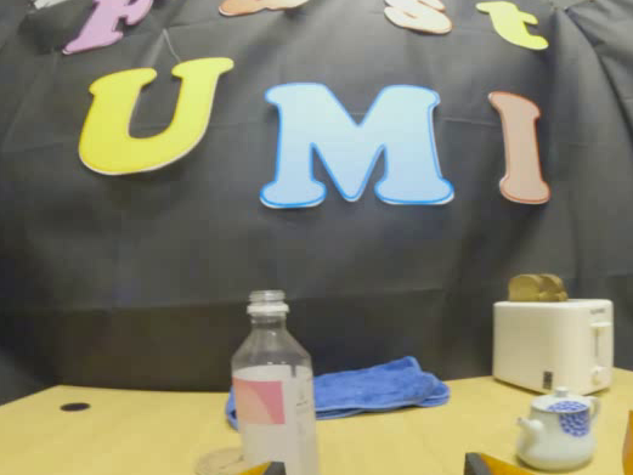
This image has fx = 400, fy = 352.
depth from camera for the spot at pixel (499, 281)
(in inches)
28.8
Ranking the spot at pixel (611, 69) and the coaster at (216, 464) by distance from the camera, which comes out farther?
spot at pixel (611, 69)
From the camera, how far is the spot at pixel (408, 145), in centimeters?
78.1
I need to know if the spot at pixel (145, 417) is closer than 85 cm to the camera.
yes
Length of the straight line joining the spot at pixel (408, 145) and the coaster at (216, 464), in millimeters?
729
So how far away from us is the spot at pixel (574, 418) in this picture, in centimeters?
26.0
